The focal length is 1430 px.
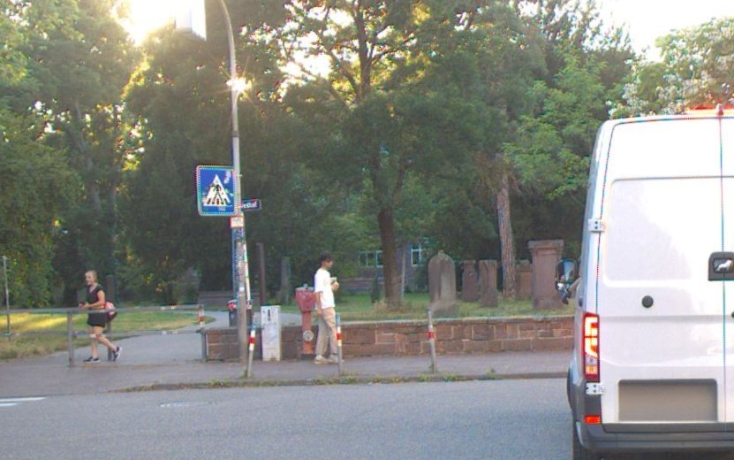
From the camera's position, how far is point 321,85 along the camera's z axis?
42.7 metres

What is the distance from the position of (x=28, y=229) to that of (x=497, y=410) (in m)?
26.3

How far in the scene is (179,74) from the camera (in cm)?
4485

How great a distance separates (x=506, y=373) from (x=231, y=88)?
30.1 metres

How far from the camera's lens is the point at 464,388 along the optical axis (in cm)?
1978

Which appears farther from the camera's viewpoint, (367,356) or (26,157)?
(26,157)

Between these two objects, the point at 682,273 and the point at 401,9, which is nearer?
the point at 682,273

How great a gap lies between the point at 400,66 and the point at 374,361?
61.8 feet

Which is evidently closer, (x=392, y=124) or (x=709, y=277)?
(x=709, y=277)

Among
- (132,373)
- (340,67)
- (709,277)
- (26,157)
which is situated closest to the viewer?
(709,277)

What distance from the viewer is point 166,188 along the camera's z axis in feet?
221

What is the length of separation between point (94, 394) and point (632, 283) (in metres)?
15.5

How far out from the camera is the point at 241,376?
23953 mm

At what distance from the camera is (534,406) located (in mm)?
16703

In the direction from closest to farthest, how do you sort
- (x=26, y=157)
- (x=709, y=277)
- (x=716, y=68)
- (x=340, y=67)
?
(x=709, y=277) < (x=716, y=68) < (x=26, y=157) < (x=340, y=67)

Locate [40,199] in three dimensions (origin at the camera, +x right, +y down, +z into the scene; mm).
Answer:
(-8550, -733, 39415)

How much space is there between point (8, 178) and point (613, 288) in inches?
1216

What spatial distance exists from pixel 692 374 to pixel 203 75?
3391 cm

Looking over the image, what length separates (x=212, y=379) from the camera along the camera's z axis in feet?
78.0

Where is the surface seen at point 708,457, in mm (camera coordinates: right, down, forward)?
(2501, 1594, 10232)

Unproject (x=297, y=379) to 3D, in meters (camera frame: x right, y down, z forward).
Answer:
(-1.09, 2.27, 23.09)

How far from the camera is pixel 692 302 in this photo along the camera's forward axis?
920 cm

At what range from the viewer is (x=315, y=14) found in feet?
167
